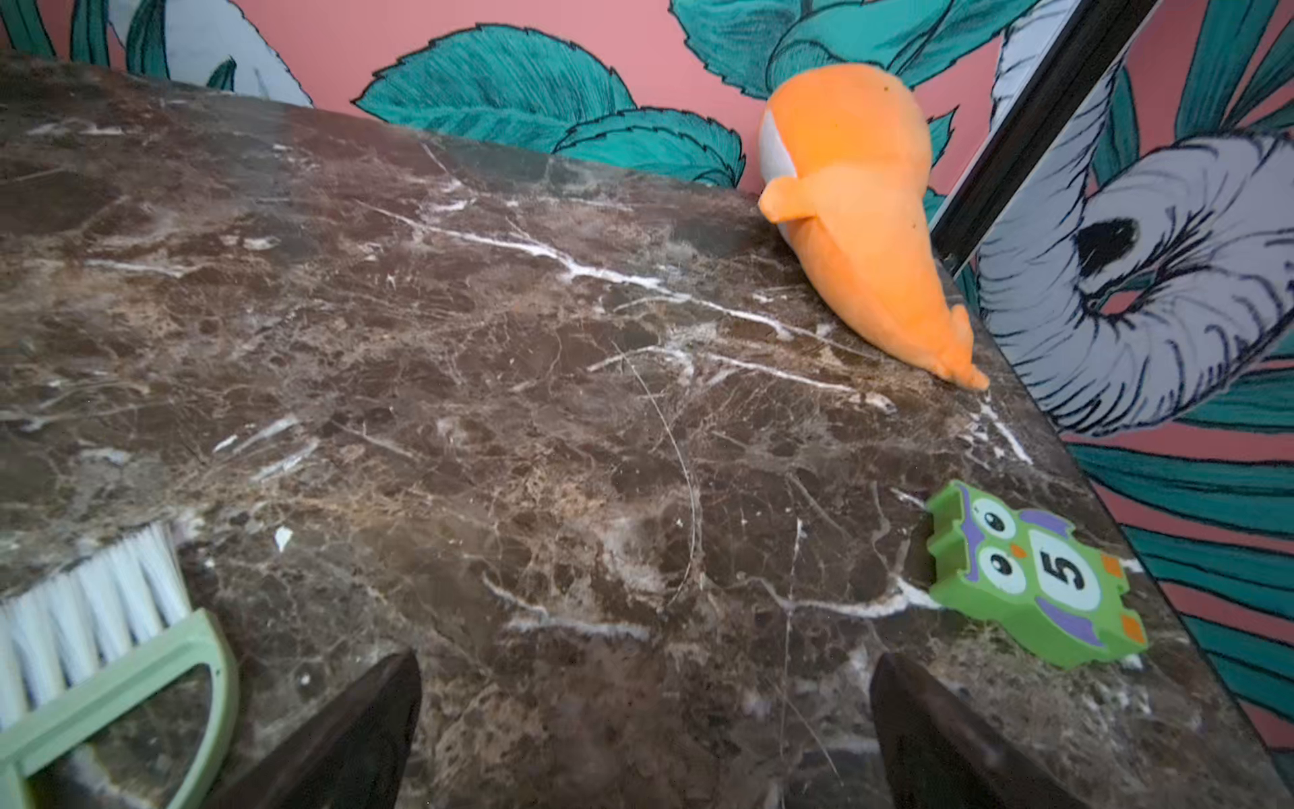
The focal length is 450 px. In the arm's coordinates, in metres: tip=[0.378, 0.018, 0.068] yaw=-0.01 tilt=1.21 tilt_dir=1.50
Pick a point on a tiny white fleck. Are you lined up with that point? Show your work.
Tiny white fleck: at (282, 538)
Where the gripper would land if lowered vertically: (607, 737)
Gap right in the image ≈ -0.115 m
Gap up in the image ≈ 0.053 m
Image right, in the arm's axes = (cos(yaw), sin(yaw)) = (cos(-0.01), sin(-0.01)) = (1.000, -0.010)
Image up, in the arm's axes = (-sin(yaw), cos(yaw)) = (0.010, 1.000)
Move = gap right × image right + gap up × image up = -0.115 × (1.000, -0.010) + 0.053 × (0.010, 1.000) = (-0.114, 0.054) m
Goal = tip + move = (0.378, 0.018) + (-0.114, 0.054) = (0.264, 0.072) m
Distance to move = √((-0.114)² + 0.054²) = 0.126 m
Lined up (within 0.02 m)? 0.126 ≥ 0.02, so no
